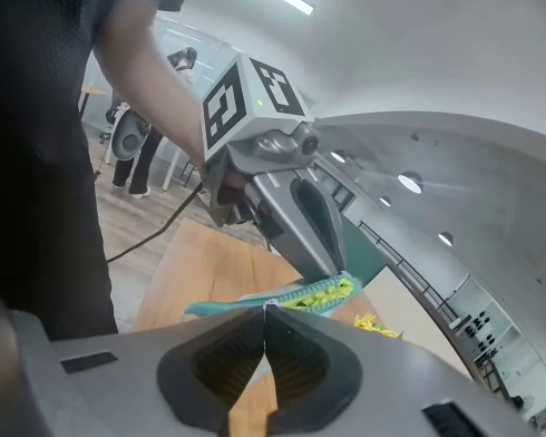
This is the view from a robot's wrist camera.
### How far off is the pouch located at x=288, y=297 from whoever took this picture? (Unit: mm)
104 millimetres

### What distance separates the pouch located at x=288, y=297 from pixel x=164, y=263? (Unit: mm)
376 millimetres

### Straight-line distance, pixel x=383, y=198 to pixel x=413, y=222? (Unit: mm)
1234 millimetres

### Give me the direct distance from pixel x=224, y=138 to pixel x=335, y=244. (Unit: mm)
122 millimetres

